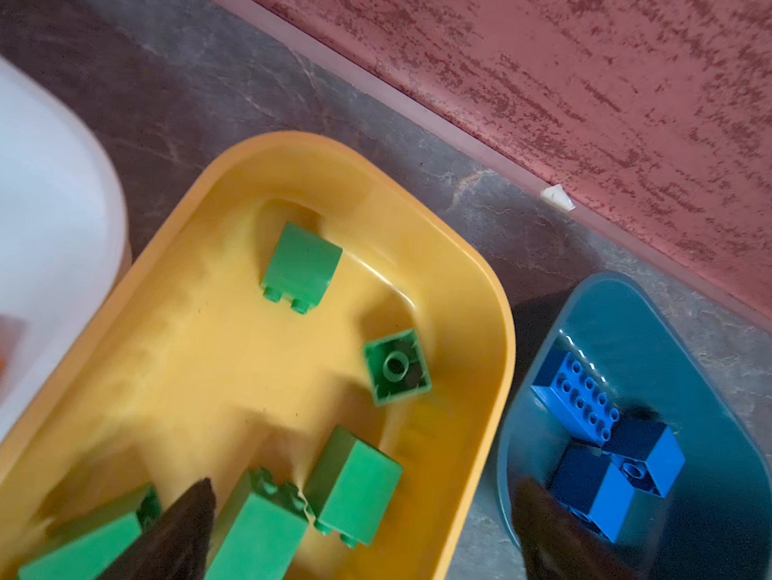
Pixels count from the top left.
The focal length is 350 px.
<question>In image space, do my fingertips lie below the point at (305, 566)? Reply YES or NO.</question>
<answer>NO</answer>
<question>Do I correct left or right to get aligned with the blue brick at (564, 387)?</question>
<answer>Right</answer>
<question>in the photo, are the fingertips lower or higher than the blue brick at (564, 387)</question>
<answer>Lower</answer>
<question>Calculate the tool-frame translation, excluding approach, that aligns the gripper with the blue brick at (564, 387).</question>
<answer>Right: 0.144 m, down: 0.074 m</answer>
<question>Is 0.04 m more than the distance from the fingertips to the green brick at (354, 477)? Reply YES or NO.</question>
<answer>NO</answer>
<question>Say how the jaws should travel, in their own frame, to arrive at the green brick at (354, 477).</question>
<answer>Left: 0.003 m, down: 0.062 m, forward: 0.055 m</answer>
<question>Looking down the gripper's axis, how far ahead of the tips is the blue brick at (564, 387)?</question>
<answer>Roughly 0.130 m</answer>
